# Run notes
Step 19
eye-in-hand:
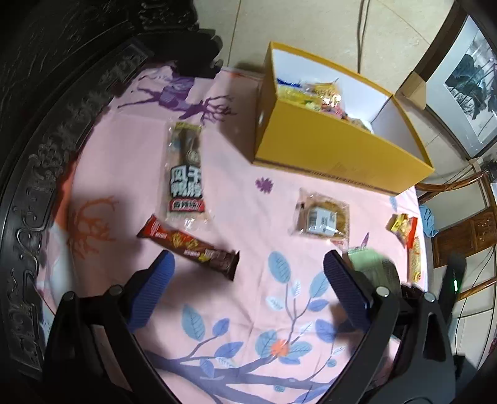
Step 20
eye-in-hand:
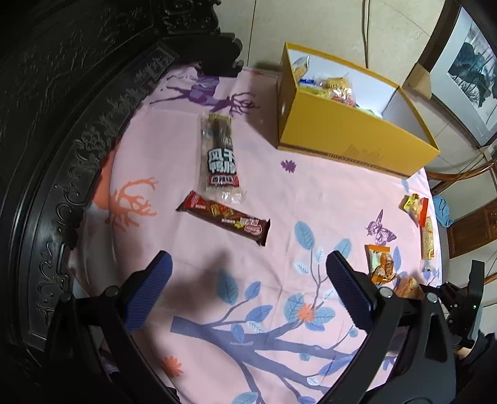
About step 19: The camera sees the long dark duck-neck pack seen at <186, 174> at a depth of 8.6 in.
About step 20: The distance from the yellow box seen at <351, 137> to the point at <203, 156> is 9.3 in.
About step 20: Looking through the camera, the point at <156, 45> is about 11.5 in away.
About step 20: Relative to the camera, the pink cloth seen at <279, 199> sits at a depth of 10.8 in.
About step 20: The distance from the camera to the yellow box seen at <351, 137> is 10.1 in.
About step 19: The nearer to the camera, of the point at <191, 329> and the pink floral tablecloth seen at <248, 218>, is the point at <191, 329>.
